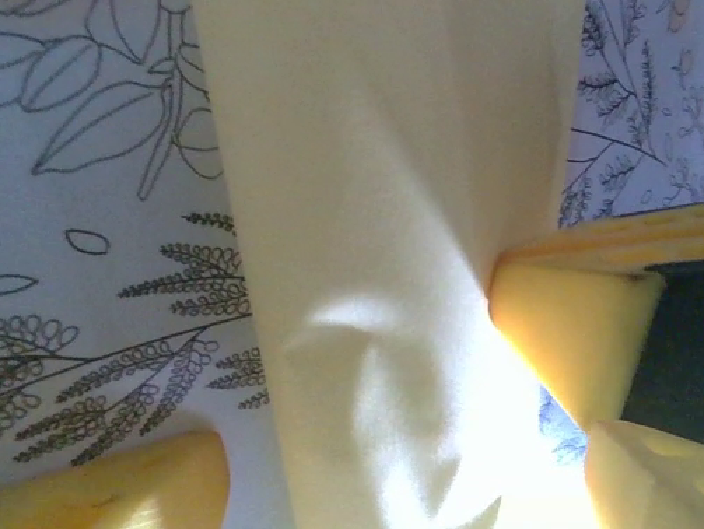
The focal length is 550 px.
- How far is the sheet at (375, 196) from where the picture was taken in cm? Roughly is fine. Say it as you would aloud.
- Ten centimetres
- Depth of the spot at pixel (314, 102) from the viewer in cm? Roughly is fine. Say it as you would aloud.
- Nine centimetres
- What is the true 3D distance from the spot at pixel (314, 102) to the sheet at (375, 196) in cm? Roughly is fine. Say it as you would aloud.
- Two centimetres
